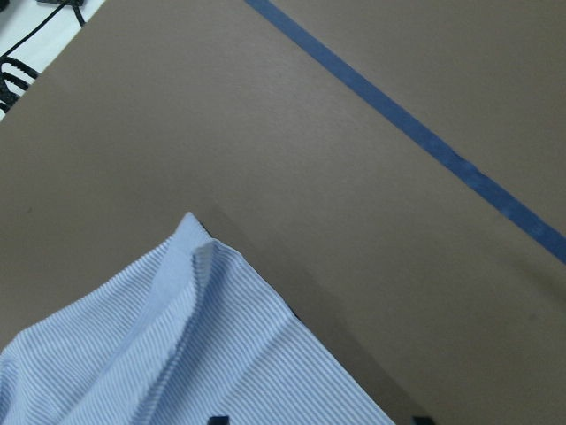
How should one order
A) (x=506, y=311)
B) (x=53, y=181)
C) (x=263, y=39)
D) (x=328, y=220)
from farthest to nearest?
1. (x=53, y=181)
2. (x=263, y=39)
3. (x=328, y=220)
4. (x=506, y=311)

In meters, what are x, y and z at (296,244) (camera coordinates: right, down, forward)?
(0.007, 0.019, 0.235)

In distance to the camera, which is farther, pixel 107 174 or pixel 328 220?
pixel 107 174

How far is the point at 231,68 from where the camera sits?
27.0 centimetres

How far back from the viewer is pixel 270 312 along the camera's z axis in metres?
0.220

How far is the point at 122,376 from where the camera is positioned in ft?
0.796

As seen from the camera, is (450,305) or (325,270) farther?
(325,270)

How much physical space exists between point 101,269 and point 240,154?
120 millimetres

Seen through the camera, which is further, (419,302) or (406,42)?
(406,42)

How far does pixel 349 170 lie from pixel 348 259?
0.051 metres

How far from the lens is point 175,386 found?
23.2 cm

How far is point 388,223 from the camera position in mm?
223

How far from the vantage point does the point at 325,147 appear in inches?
9.49

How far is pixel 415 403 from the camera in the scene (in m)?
0.202

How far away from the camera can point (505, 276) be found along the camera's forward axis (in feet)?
0.662

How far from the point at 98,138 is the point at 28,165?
63mm

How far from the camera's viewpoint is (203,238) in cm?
23.9

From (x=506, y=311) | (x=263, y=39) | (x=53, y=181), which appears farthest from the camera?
(x=53, y=181)

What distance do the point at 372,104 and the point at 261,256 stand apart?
0.109m

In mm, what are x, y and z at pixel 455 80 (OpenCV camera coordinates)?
(95, -73, 227)

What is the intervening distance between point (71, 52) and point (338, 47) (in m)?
0.207

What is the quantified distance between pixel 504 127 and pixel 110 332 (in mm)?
258

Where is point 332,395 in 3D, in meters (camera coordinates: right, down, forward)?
(0.024, 0.092, 0.205)
